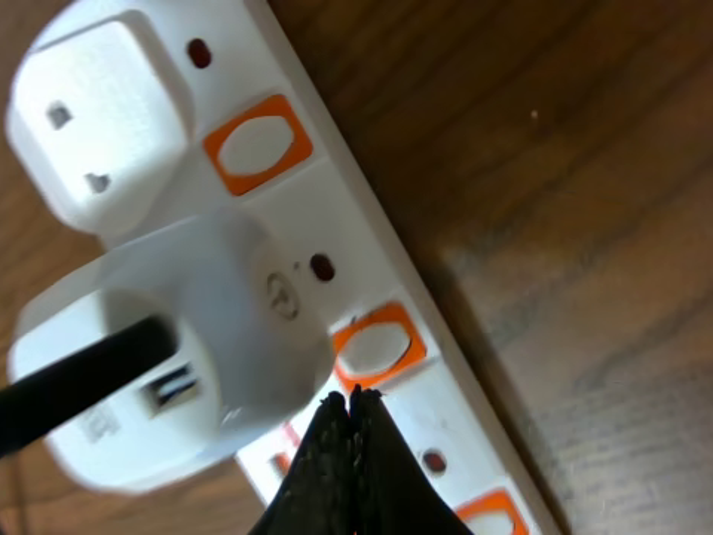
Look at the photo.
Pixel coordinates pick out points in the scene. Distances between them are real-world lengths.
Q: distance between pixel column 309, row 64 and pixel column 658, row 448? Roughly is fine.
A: Just about 5 inches.
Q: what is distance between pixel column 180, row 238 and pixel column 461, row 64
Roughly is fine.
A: Straight line: 3 inches.
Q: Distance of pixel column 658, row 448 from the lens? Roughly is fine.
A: Pixel column 658, row 448 sits about 5 inches away.
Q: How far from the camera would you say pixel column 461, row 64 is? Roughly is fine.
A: I'd say 4 inches.
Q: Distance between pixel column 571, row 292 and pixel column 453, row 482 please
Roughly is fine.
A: roughly 2 inches
